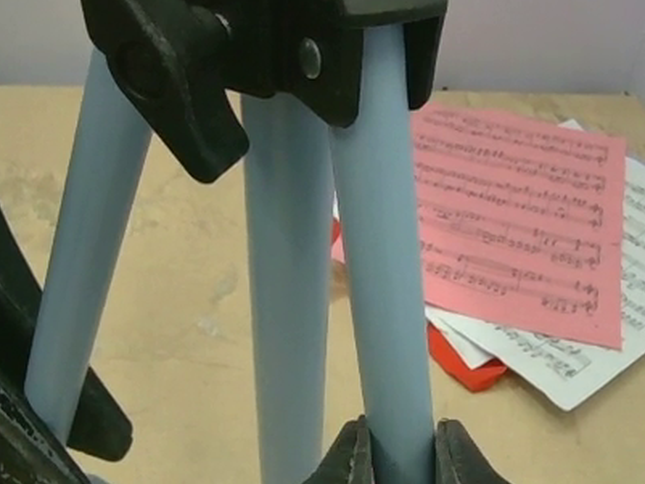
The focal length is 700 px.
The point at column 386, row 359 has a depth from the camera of 4.9 in.
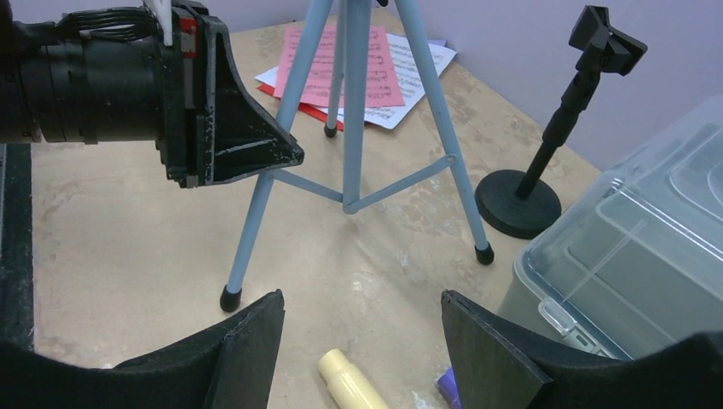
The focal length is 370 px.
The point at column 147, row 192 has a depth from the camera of 18.2 in.
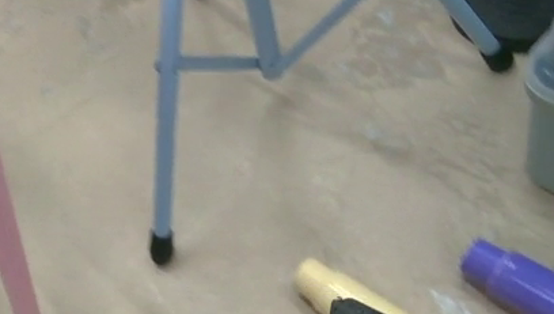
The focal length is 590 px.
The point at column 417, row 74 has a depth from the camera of 20.7 in.
